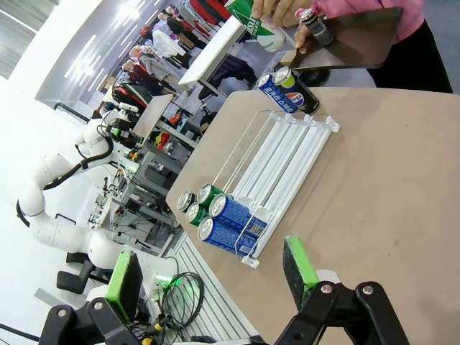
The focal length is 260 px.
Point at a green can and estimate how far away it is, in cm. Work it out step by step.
Location: (197, 213)
Opposite edges: (188, 222), (203, 207)
Apparent size = sqrt((203 - 188)**2 + (222 - 207)**2) = 21 px
Physical size ~ 4.9 cm
Distance = focal length * physical size / apparent size = 260 * 4.9 / 21 = 60.7 cm
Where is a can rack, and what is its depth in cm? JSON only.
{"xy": [267, 177], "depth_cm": 67.0}
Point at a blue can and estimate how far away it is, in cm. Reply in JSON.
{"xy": [214, 233], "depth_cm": 51.3}
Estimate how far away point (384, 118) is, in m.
0.474
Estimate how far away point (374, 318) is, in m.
0.077
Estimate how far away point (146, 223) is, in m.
3.539
